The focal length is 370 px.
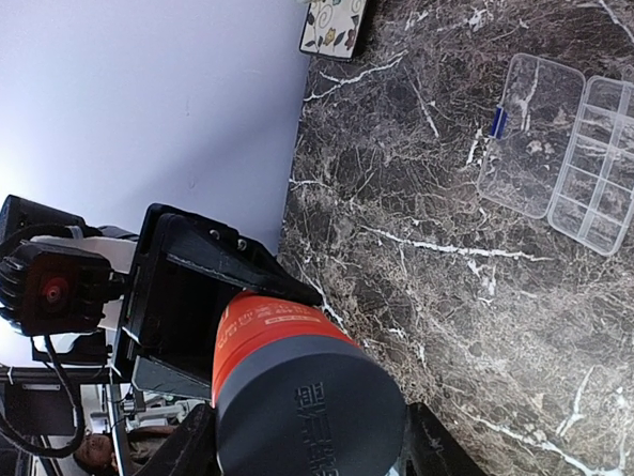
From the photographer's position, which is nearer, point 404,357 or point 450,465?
point 450,465

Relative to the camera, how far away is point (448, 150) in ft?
1.21

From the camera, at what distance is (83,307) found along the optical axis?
134mm

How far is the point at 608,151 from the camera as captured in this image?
217 millimetres

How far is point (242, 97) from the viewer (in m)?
0.67

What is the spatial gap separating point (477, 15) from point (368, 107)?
21.0 cm

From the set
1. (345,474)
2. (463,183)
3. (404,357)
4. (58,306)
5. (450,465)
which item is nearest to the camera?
(450,465)

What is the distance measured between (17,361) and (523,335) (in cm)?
96.3

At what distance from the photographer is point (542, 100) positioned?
267 millimetres

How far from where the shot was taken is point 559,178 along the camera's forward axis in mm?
258

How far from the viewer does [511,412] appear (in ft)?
0.94

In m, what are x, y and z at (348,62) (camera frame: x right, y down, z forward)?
(0.050, -0.279, 0.539)

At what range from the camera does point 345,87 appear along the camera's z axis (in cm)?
54.6

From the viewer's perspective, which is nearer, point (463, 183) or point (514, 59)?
point (514, 59)

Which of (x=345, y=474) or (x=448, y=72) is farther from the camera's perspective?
(x=448, y=72)

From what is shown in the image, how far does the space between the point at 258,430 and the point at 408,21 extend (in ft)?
1.59

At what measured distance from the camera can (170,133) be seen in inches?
25.05

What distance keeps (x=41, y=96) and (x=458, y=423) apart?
80.9 centimetres

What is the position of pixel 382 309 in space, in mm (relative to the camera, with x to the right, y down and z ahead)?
(85, 93, 465)

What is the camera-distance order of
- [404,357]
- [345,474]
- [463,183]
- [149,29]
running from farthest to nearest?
[149,29], [404,357], [463,183], [345,474]

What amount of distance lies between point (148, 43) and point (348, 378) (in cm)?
69.2

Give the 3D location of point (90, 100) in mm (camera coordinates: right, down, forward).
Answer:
(-411, -251, 546)

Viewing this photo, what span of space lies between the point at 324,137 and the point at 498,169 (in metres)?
0.35
